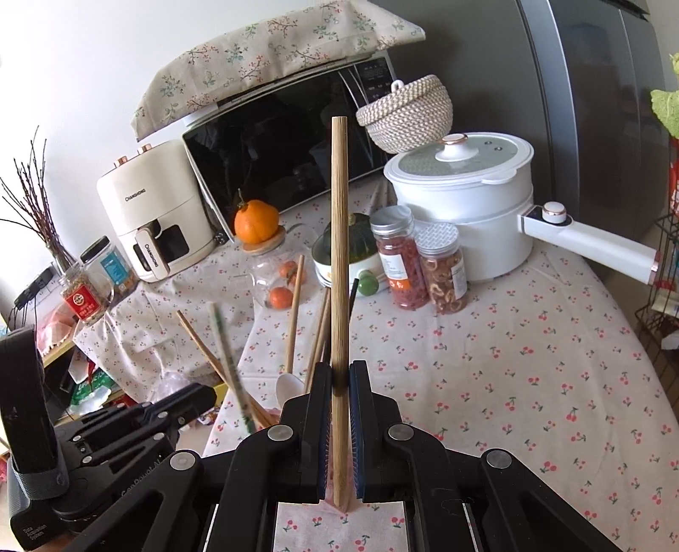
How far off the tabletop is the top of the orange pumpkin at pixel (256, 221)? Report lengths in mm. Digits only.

197

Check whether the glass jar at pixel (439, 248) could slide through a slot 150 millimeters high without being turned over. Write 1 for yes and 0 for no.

1

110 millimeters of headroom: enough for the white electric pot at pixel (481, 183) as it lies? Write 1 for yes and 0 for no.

0

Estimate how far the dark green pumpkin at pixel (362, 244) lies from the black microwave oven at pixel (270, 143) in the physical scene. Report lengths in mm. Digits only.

283

